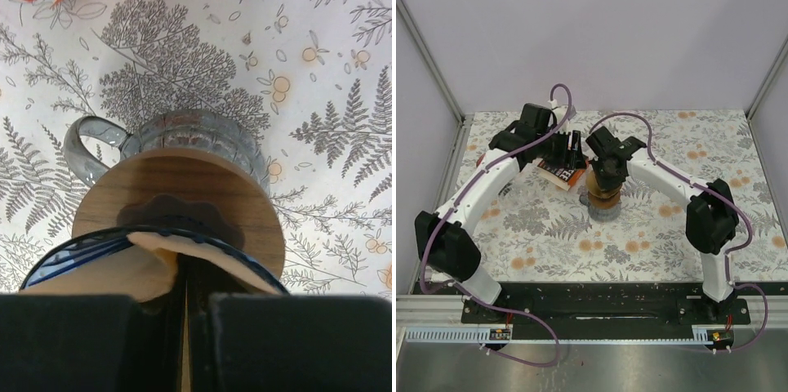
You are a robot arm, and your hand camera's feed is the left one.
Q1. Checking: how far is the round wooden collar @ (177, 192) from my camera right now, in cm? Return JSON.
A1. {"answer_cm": 13.4}

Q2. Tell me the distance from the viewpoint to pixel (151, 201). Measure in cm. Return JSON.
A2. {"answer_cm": 13.5}

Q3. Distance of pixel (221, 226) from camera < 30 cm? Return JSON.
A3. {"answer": true}

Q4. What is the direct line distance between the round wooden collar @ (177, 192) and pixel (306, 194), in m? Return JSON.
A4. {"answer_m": 0.147}

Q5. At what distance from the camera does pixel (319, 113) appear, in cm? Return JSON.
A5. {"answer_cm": 22.2}

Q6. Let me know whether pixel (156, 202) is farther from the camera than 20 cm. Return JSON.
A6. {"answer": false}

